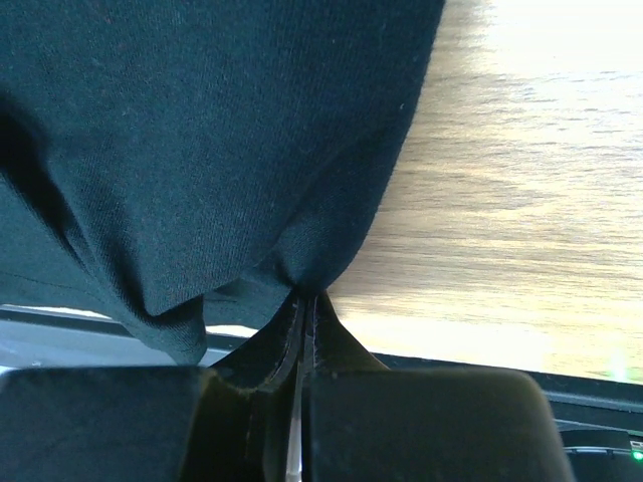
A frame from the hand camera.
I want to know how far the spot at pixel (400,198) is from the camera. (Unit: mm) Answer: The range from the camera to the spot at pixel (400,198) is 104 mm.
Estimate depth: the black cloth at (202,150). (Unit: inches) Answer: In this image, the depth of the black cloth at (202,150) is roughly 3.6 in.
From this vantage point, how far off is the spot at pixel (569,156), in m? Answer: The z-distance from the camera to the spot at pixel (569,156) is 0.084 m.
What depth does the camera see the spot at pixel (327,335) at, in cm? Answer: In this image, the depth of the spot at pixel (327,335) is roughly 9.5 cm.
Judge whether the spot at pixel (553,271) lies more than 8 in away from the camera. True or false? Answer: false
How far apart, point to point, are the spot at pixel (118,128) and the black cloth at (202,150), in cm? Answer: The black cloth at (202,150) lies at a distance from the spot at pixel (118,128) of about 2.2 cm.
